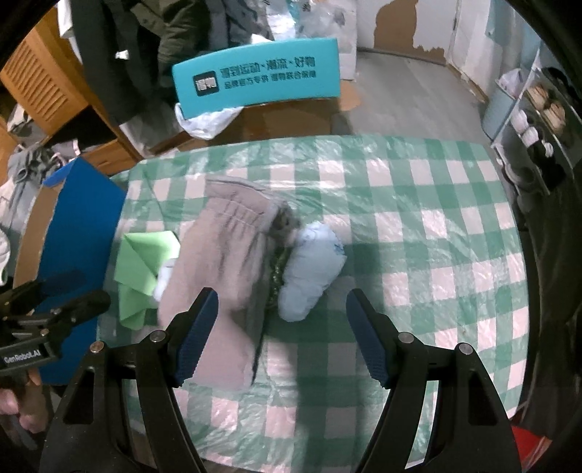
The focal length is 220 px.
Judging from the image, how far is the green cloth seen at (142, 269) from the white plastic bag seen at (204, 124)? Measure in inches. Just the number. 13.5
For this image, determine the depth of the green cloth seen at (142, 269). Measure in inches. Just the number. 9.4
The white plastic bag seen at (204, 124) is how far from the camera? Measure in inches. Just the number. 16.9
Which is farther from the spot the photo was taken from, the sock seen at (312, 267) or pixel (361, 195)? pixel (361, 195)
Which has the lower depth value, pixel (424, 88) or pixel (376, 263)? pixel (376, 263)
Does the camera see pixel (316, 288) at a greater distance than pixel (410, 76)? (yes/no) no
Between pixel (410, 76) and the sock seen at (312, 267), what's the distance? Measure in inches. Just the number. 53.9
Pixel (232, 425) or pixel (370, 200), which one's closer? pixel (232, 425)
